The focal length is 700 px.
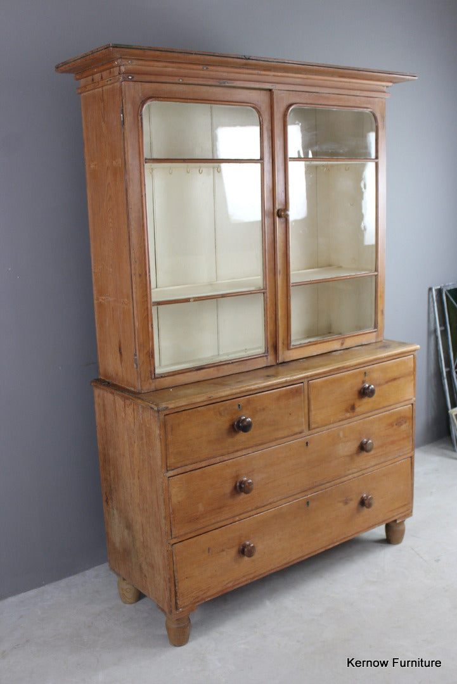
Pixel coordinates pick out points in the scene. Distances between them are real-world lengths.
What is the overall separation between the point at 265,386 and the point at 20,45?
136 centimetres

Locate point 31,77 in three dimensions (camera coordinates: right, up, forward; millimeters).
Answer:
(-647, 868, 2285)

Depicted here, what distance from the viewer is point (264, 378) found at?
2.28 meters

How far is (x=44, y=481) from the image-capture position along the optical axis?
98.3 inches

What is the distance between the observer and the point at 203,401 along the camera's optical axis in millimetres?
2107

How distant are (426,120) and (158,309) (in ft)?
6.76

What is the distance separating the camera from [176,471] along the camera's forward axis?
2086 mm

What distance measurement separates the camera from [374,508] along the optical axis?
2.65 metres

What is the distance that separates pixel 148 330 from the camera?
2.12 meters

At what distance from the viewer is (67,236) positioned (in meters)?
2.43

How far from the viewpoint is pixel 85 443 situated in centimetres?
258

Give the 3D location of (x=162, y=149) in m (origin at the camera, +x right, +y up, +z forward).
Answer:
(-0.20, 0.59, 2.14)

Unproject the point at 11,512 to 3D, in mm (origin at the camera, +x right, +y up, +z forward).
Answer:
(-760, -599, 2443)

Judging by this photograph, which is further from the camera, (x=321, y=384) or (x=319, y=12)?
(x=319, y=12)

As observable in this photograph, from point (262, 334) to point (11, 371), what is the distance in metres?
0.87

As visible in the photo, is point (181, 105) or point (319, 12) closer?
point (181, 105)

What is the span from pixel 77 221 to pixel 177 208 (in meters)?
0.42

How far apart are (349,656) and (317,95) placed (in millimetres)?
1816

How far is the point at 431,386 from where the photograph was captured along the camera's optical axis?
3799mm

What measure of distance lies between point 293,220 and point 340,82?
0.49 meters
